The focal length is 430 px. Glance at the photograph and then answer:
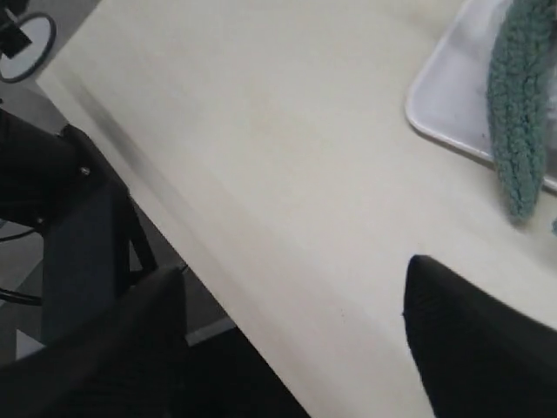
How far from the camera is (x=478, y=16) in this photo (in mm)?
383

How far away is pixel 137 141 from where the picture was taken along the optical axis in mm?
506

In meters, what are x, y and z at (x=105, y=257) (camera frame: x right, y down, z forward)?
(-0.166, 0.064, 0.418)

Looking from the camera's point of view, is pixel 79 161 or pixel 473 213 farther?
pixel 79 161

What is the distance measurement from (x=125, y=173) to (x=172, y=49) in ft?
0.56

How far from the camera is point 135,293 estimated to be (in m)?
0.10

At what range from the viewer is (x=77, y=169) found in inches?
18.53

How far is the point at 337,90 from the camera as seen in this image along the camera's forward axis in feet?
1.39

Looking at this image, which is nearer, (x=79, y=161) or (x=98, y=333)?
(x=98, y=333)

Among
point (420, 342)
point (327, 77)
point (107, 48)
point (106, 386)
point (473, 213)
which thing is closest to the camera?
point (106, 386)

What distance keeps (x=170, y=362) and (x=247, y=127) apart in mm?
360

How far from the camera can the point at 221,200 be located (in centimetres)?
43.0

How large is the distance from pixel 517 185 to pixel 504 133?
3.8 centimetres

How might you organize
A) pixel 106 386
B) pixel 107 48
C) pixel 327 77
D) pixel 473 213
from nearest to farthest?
pixel 106 386 → pixel 473 213 → pixel 327 77 → pixel 107 48

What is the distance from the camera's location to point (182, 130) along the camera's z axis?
19.11 inches

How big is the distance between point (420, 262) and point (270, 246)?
28.6 cm

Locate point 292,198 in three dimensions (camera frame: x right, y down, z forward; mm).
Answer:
(14, 6, 401)

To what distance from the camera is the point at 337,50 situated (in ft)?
1.44

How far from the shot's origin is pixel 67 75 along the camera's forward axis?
606 mm

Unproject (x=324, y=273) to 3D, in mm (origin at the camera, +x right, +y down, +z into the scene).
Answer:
(40, 69, 364)

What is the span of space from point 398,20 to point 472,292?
1.257 ft

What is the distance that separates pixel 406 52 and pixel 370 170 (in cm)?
12.0
